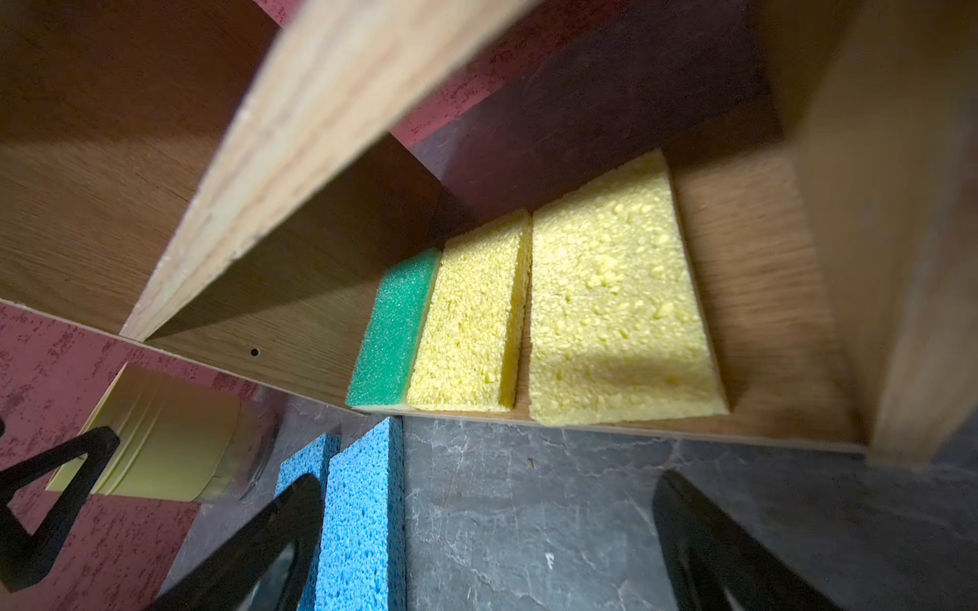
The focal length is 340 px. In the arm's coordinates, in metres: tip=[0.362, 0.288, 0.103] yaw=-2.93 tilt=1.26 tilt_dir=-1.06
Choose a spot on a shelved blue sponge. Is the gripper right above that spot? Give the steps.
Shelved blue sponge: pixel (361, 550)
Spot straight below the gripper: (619, 527)
Offset right in the picture: about -0.164 m
Offset up in the picture: about 0.000 m
Picture right, in the arm's axes = (cos(yaw), sin(yaw)) = (cos(-2.93), sin(-2.93)) = (-0.978, -0.210)
Picture up, in the arm's axes = (-sin(yaw), cos(yaw)) = (0.210, -0.978)
Move = offset right * picture right + offset up * picture up = -0.164 * (-0.978, -0.210) + 0.000 * (0.210, -0.978) = (0.160, 0.034) m
Target = tip + move = (0.362, 0.288) + (0.160, 0.034) = (0.522, 0.322) m
Distance to move = sqrt(0.160^2 + 0.034^2) = 0.164 m
Lined up (within 0.02 m)? 0.164 >= 0.02, so no
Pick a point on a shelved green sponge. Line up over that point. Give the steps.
Shelved green sponge: pixel (388, 349)
Spot straight below the gripper: (619, 527)
Offset right in the picture: about -0.126 m
Offset up in the picture: about 0.112 m
Picture right, in the arm's axes = (cos(yaw), sin(yaw)) = (cos(-2.93), sin(-2.93)) = (-0.978, -0.210)
Picture up, in the arm's axes = (-sin(yaw), cos(yaw)) = (0.210, -0.978)
Move = offset right * picture right + offset up * picture up = -0.126 * (-0.978, -0.210) + 0.112 * (0.210, -0.978) = (0.147, -0.083) m
Target = tip + move = (0.362, 0.288) + (0.147, -0.083) = (0.509, 0.205) m
Distance to move = sqrt(0.147^2 + (-0.083)^2) = 0.169 m
Already lined up (within 0.02 m)? 0.169 >= 0.02, so no
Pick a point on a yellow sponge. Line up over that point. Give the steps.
Yellow sponge: pixel (623, 355)
Spot straight below the gripper: (619, 527)
Offset right in the picture: about 0.032 m
Offset up in the picture: about 0.050 m
Picture right, in the arm's axes = (cos(yaw), sin(yaw)) = (cos(-2.93), sin(-2.93)) = (-0.978, -0.210)
Picture up, in the arm's axes = (-sin(yaw), cos(yaw)) = (0.210, -0.978)
Move = offset right * picture right + offset up * picture up = 0.032 * (-0.978, -0.210) + 0.050 * (0.210, -0.978) = (-0.021, -0.056) m
Target = tip + move = (0.362, 0.288) + (-0.021, -0.056) = (0.341, 0.232) m
Distance to move = sqrt((-0.021)^2 + (-0.056)^2) = 0.060 m
Already lined up (within 0.02 m)? 0.060 >= 0.02, so no
